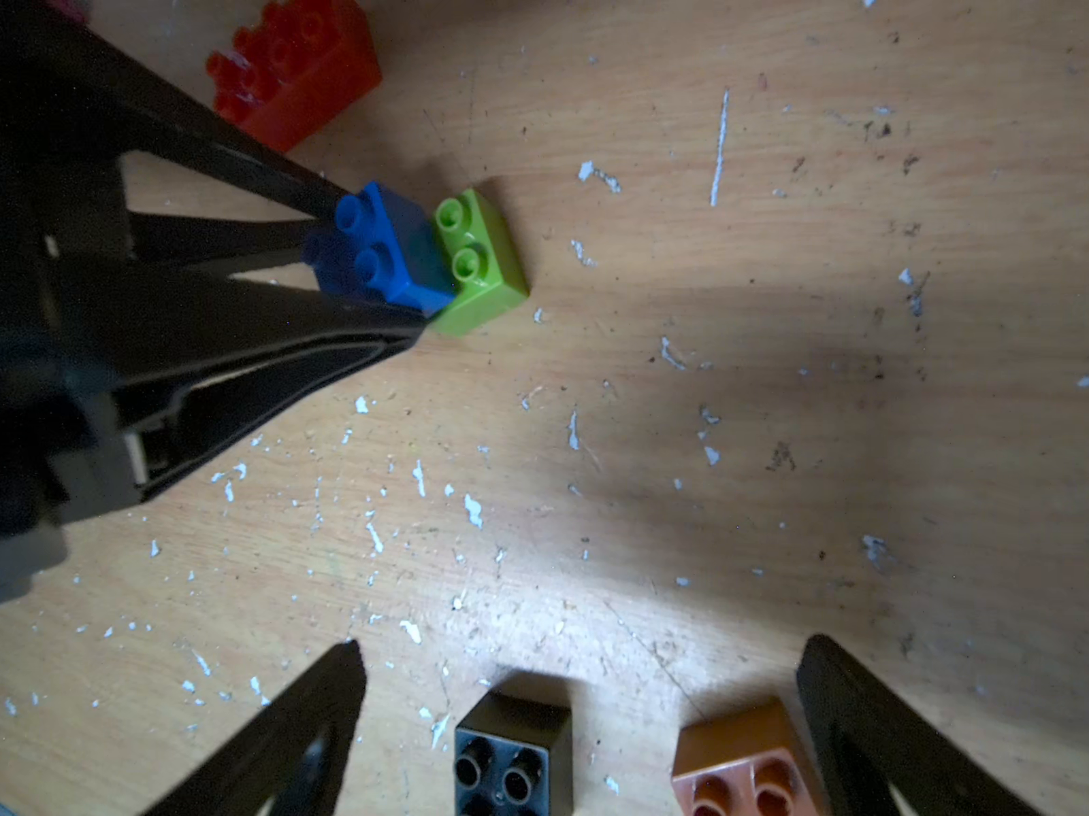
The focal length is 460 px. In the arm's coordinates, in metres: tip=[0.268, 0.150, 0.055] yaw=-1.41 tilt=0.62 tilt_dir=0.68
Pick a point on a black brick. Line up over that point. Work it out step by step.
Black brick: pixel (512, 756)
Going straight down, the gripper lands at: (623, 590)
Offset right in the picture: about -0.028 m
Offset up in the picture: about -0.043 m
Picture right, in the arm's axes = (cos(yaw), sin(yaw)) = (cos(-1.41), sin(-1.41)) = (0.160, -0.987)
Picture up, in the arm's axes = (-sin(yaw), cos(yaw)) = (0.987, 0.160)
Move = offset right * picture right + offset up * picture up = -0.028 * (0.160, -0.987) + (-0.043) * (0.987, 0.160) = (-0.047, 0.021) m
New position = tip + move = (0.268, 0.150) + (-0.047, 0.021) = (0.221, 0.171) m
Distance to move = sqrt((-0.047)^2 + 0.021^2) = 0.051 m
Lined up to begin with (within 0.02 m)? 0.051 >= 0.02, so no
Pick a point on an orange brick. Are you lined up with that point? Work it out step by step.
Orange brick: pixel (740, 770)
Going straight down, the gripper lands at: (623, 590)
Offset right in the picture: about 0.033 m
Offset up in the picture: about -0.032 m
Picture right, in the arm's axes = (cos(yaw), sin(yaw)) = (cos(-1.41), sin(-1.41)) = (0.160, -0.987)
Picture up, in the arm's axes = (-sin(yaw), cos(yaw)) = (0.987, 0.160)
Move = offset right * picture right + offset up * picture up = 0.033 * (0.160, -0.987) + (-0.032) * (0.987, 0.160) = (-0.026, -0.038) m
New position = tip + move = (0.268, 0.150) + (-0.026, -0.038) = (0.242, 0.112) m
Distance to move = sqrt((-0.026)^2 + (-0.038)^2) = 0.046 m
Lined up (within 0.02 m)? 0.046 >= 0.02, so no
